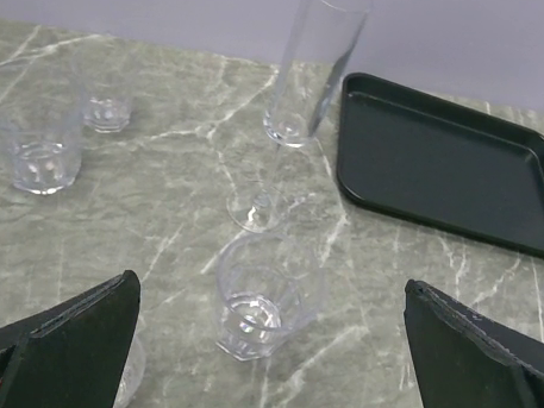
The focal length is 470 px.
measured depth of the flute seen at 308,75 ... 355 millimeters
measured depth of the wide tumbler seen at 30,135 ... 418 millimeters
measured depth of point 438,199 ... 585 millimeters
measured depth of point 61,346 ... 101 millimeters
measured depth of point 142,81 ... 577 millimeters
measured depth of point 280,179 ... 537 millimeters
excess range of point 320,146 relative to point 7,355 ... 505 millimeters
